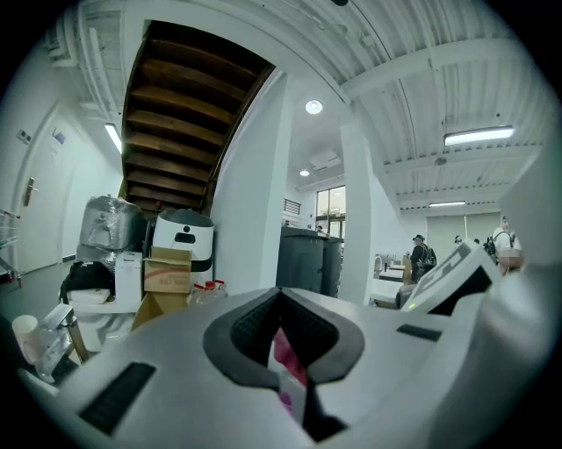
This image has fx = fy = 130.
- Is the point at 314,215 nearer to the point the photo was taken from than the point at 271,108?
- no
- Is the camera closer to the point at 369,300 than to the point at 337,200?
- yes
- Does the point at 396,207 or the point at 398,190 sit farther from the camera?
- the point at 396,207
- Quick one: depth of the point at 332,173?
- 6.46 metres
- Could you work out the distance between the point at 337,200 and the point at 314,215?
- 1.59 metres
